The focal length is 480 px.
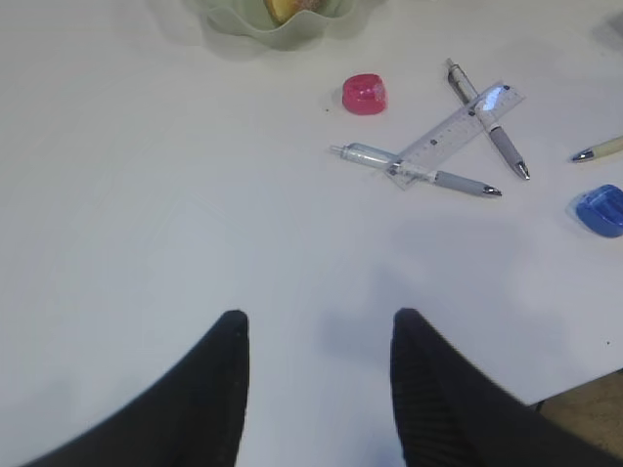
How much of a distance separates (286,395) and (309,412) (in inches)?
0.77

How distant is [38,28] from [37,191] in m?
0.21

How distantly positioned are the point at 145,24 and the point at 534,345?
18.67 inches

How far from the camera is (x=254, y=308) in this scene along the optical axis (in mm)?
362

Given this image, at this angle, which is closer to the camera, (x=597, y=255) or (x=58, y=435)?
(x=58, y=435)

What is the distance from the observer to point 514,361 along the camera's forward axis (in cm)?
34.6

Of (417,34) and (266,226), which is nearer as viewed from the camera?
(266,226)

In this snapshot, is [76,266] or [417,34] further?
[417,34]

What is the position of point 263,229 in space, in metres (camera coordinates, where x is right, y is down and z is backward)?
(-0.039, -0.004, -0.393)

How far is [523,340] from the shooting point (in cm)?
35.3

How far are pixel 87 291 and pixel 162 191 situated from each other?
0.10 meters

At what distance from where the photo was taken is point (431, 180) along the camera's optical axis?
1.346 feet

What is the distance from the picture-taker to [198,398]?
0.08 m

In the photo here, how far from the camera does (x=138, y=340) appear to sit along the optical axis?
35.1 centimetres

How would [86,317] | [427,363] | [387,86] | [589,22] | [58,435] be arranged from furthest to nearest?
1. [589,22]
2. [387,86]
3. [86,317]
4. [58,435]
5. [427,363]

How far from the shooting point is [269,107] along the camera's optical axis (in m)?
0.45

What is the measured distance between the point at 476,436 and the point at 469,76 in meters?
0.46

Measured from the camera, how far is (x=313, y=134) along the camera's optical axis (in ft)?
1.44

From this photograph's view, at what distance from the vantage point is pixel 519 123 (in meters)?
0.45

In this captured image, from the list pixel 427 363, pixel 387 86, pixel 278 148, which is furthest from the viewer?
pixel 387 86

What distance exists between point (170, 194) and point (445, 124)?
25.1cm

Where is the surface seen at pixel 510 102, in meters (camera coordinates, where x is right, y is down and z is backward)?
(0.185, -0.122, -0.447)

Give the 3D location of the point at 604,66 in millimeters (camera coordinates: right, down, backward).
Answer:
(293, -167, -480)
